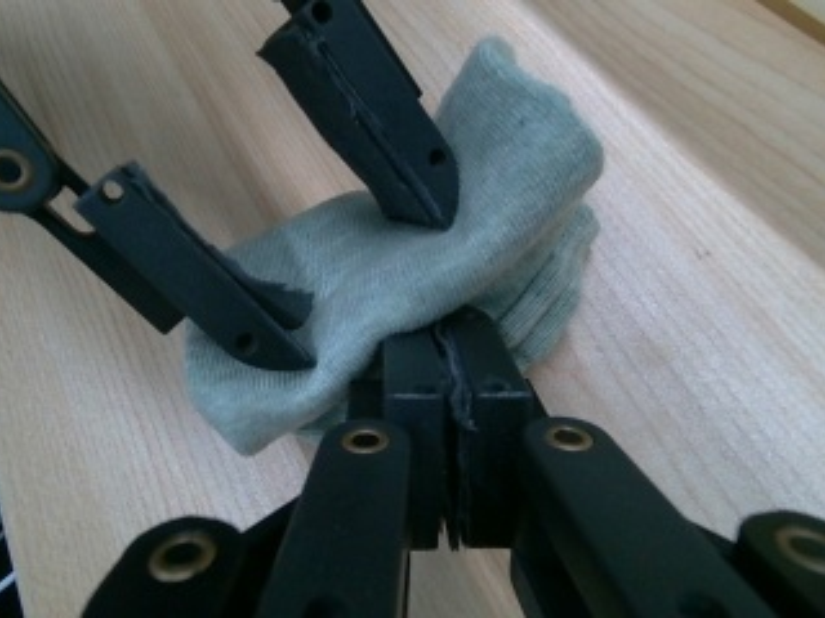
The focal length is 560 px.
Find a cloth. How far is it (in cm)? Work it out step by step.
Location: (390, 274)
Edges: (224, 437), (592, 133)
Size in the image = √((592 − 224)² + (437 − 133)²) = 477 px
Physical size ≈ 7.0 cm
Distance = focal length × physical size ÷ size in the image = 560 × 7.0 ÷ 477 = 8.2 cm
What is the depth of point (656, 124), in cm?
13.0
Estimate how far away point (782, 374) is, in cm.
10.5
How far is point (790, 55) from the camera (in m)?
0.13
